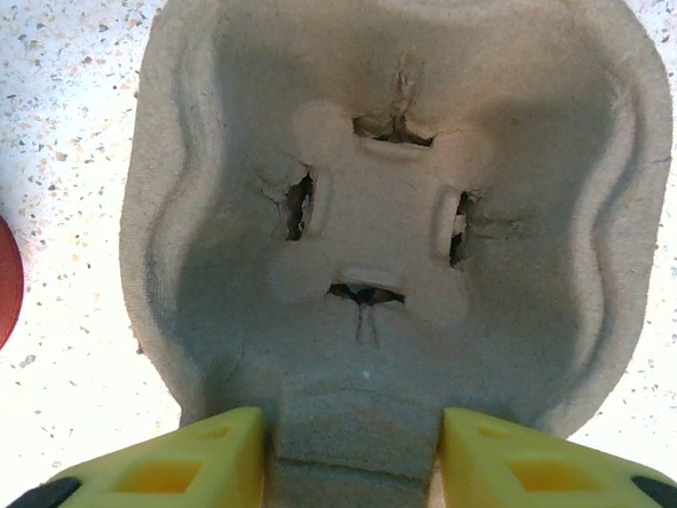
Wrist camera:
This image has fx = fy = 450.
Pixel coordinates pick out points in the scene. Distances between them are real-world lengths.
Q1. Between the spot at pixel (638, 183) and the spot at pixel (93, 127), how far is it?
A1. About 0.190 m, straight-line.

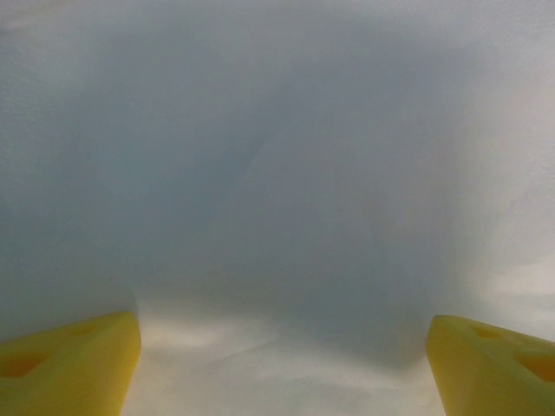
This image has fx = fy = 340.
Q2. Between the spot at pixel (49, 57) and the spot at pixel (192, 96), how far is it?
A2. About 0.036 m, straight-line.

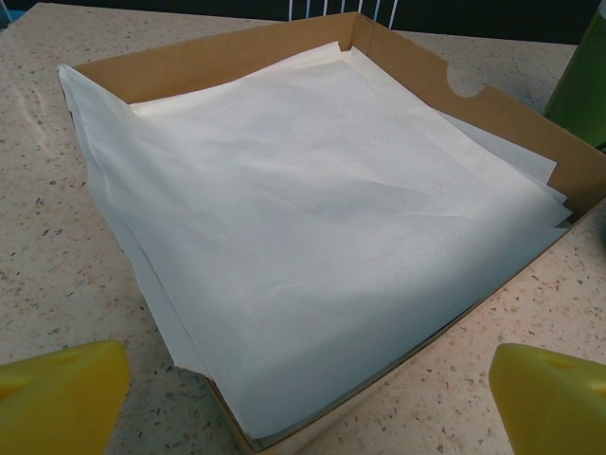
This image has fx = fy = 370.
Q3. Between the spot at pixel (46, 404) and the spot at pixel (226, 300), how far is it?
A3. About 0.085 m, straight-line.

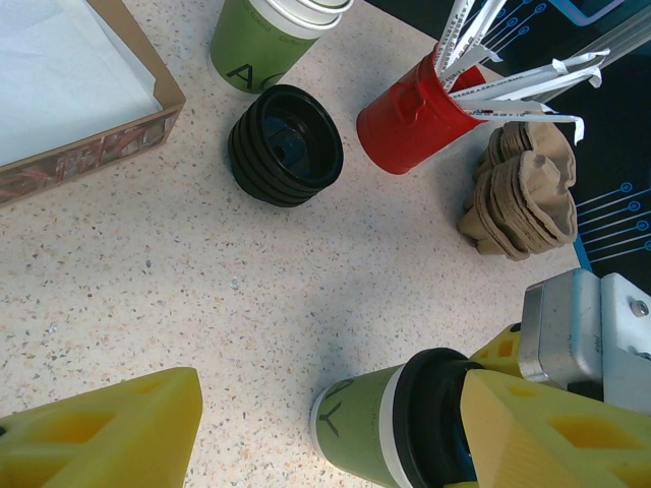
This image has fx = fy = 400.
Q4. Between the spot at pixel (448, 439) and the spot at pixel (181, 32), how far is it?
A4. About 0.386 m, straight-line.

